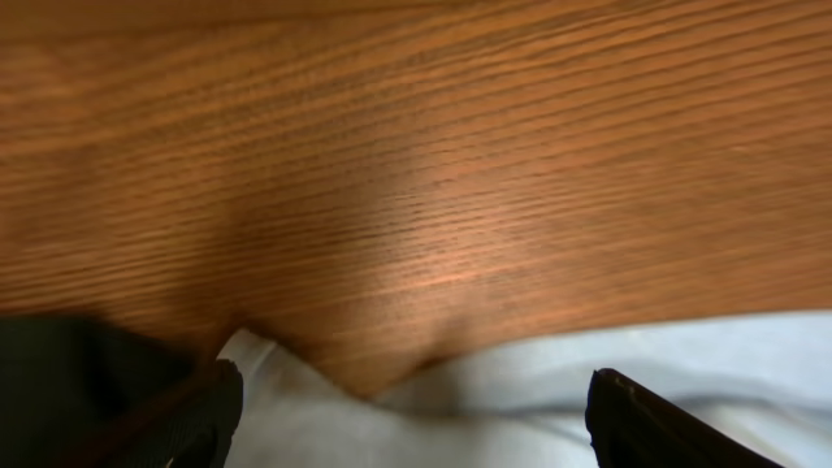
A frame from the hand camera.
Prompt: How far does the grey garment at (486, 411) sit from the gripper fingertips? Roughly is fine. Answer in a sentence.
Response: The gap from the gripper tips to the grey garment at (486, 411) is around 0.09 metres.

